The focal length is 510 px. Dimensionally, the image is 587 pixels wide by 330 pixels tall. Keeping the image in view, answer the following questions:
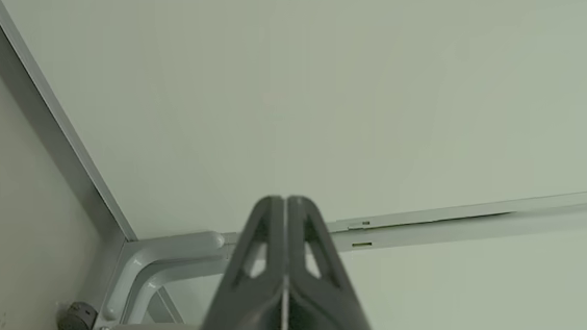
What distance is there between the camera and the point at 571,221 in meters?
0.85

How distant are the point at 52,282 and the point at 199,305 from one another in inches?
12.60

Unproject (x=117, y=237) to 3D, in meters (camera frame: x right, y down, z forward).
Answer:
(-0.347, 0.144, 0.989)

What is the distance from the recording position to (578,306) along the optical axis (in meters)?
0.99

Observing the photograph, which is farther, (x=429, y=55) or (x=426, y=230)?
(x=426, y=230)

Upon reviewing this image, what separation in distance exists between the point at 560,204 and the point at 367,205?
307 millimetres

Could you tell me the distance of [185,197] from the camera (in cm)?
84.2

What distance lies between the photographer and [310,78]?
2.304 ft

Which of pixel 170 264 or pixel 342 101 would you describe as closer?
pixel 342 101

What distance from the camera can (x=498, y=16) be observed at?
0.64 metres

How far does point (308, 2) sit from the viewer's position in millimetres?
637

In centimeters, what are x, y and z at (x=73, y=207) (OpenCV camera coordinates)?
(-38.3, 7.4, 87.1)

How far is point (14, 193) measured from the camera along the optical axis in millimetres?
726

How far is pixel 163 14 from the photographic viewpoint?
649 mm

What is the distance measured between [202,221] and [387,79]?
0.40 m

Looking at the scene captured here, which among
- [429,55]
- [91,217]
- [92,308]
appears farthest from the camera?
[91,217]

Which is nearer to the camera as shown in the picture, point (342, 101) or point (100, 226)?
point (342, 101)

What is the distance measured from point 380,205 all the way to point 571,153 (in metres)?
0.29

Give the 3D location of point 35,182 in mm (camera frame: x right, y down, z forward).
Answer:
(-402, 27, 777)

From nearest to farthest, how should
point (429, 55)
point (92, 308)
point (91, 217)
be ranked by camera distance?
point (429, 55)
point (92, 308)
point (91, 217)

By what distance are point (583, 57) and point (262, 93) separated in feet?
1.37

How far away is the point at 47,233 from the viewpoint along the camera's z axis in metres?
0.79

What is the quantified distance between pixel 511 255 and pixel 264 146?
484mm
